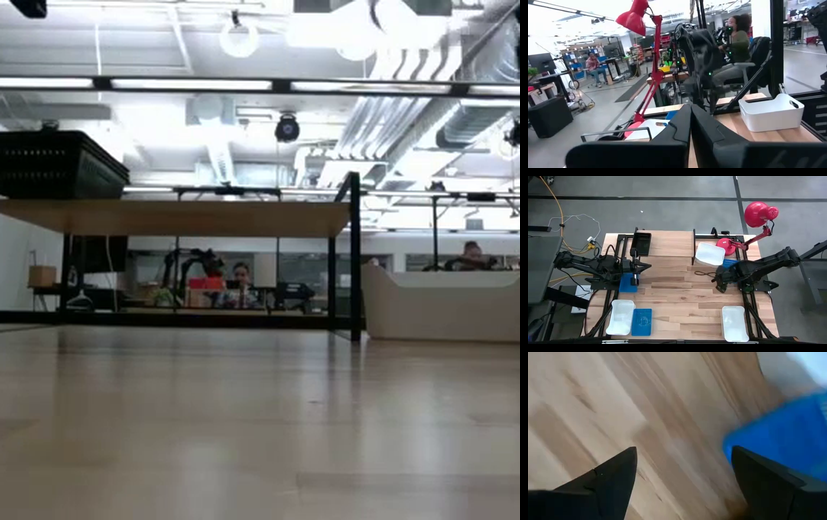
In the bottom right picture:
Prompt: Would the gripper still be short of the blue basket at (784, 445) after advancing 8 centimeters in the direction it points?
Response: Yep

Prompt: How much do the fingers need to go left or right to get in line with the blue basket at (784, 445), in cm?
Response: The lateral shift required before the jaws line up with the blue basket at (784, 445) is 14.3 centimeters to the right.

